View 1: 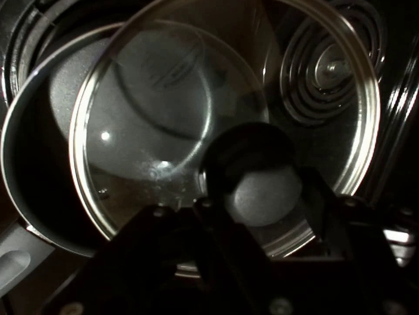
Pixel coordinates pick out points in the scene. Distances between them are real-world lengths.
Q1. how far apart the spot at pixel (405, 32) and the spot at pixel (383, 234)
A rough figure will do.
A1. about 0.40 m

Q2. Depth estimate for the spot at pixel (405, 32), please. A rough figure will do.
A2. about 0.40 m

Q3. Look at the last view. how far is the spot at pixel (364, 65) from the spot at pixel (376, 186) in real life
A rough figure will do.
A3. about 0.39 m

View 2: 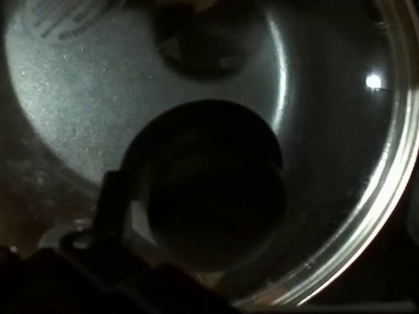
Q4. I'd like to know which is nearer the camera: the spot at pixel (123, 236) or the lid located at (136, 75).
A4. the spot at pixel (123, 236)

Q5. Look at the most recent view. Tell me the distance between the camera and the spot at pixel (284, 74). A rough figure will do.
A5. about 0.28 m

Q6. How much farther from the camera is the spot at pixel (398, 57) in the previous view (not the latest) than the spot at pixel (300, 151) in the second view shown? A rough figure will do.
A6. 0.14 m

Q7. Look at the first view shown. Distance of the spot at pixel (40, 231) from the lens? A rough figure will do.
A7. about 0.24 m

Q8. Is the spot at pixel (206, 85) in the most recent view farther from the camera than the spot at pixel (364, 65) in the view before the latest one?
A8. yes

